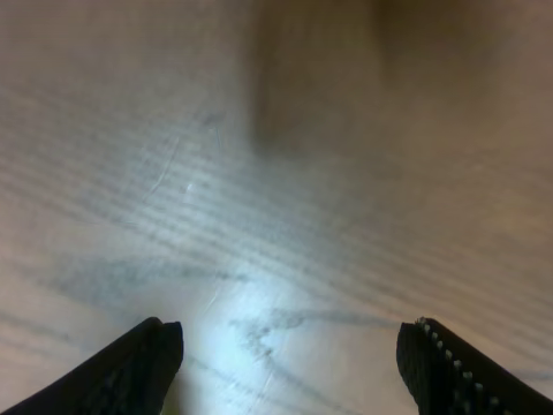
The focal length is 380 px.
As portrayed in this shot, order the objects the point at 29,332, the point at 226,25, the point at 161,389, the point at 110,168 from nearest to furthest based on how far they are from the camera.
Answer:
the point at 161,389
the point at 226,25
the point at 110,168
the point at 29,332

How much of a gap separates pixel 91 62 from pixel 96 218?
0.243 ft

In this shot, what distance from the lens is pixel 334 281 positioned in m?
0.207

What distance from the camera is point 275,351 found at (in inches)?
8.74

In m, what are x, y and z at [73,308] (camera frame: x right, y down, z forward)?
(-0.112, 0.056, 0.209)

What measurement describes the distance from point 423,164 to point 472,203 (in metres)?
0.037

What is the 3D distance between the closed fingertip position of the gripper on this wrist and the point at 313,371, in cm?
15.0

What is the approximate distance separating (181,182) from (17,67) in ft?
0.280

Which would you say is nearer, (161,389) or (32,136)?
(161,389)

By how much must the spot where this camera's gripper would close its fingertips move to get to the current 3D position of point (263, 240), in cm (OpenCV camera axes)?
(-1.0, -1.7, 10.3)

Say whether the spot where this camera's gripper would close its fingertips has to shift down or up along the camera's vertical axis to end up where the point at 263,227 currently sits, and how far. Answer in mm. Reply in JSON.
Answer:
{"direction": "up", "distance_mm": 24}

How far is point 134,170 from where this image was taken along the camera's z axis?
0.184 meters

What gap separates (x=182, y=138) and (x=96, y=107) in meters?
0.041

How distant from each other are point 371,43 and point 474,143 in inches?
2.82

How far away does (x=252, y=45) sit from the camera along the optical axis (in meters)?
0.166

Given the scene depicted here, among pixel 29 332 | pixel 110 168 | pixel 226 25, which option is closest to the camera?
pixel 226 25

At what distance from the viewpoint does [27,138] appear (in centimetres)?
17.8

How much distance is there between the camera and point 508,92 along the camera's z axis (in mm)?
174

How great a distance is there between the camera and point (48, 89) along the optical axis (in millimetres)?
171

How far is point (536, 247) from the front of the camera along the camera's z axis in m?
0.202

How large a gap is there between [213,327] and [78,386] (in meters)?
0.158

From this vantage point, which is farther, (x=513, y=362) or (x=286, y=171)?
(x=513, y=362)

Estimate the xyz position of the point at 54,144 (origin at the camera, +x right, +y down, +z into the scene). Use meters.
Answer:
(-0.104, -0.030, 0.179)

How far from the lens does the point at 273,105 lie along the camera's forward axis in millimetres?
175

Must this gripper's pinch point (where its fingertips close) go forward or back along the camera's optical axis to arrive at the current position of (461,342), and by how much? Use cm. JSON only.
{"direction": "back", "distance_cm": 1.8}

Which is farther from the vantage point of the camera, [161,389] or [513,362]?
[513,362]

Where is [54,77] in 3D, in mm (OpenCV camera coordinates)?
(-99, -58, 169)
